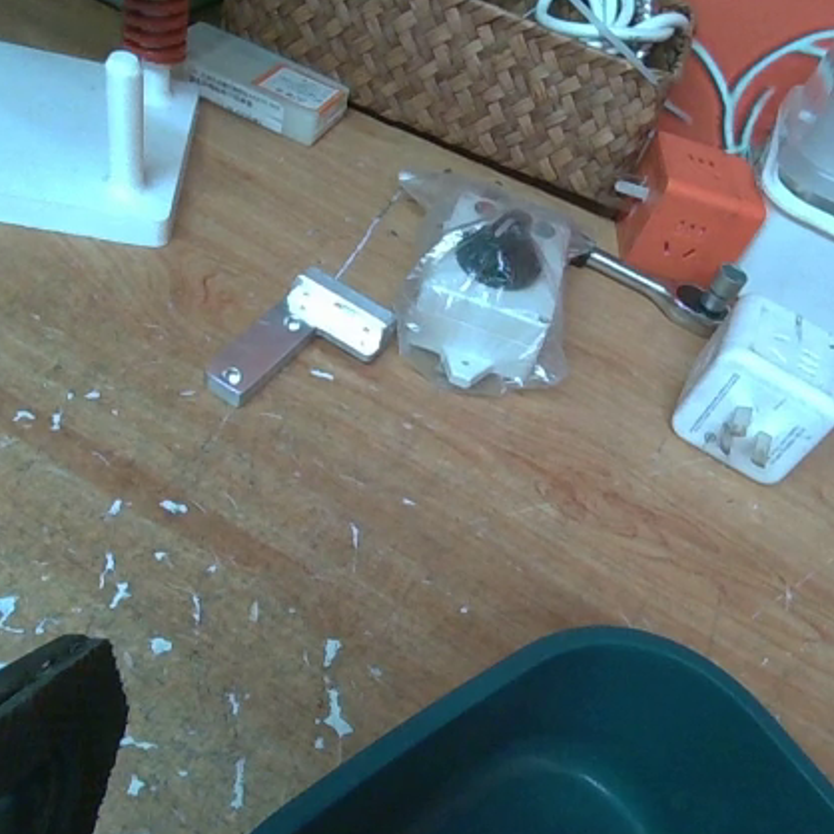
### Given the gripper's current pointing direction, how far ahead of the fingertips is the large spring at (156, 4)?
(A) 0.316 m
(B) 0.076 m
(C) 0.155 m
(A) 0.316 m

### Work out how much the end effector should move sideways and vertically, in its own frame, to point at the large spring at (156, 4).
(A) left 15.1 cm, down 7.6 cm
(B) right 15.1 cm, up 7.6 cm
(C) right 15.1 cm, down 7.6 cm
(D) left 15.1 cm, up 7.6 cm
(D) left 15.1 cm, up 7.6 cm

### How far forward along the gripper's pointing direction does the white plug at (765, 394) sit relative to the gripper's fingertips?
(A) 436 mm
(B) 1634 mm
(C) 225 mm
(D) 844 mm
(C) 225 mm

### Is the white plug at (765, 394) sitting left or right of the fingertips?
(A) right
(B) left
(A) right

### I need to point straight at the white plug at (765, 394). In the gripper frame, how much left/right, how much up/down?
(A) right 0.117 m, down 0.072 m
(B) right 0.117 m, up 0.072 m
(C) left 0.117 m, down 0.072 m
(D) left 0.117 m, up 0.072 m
(A) right 0.117 m, down 0.072 m

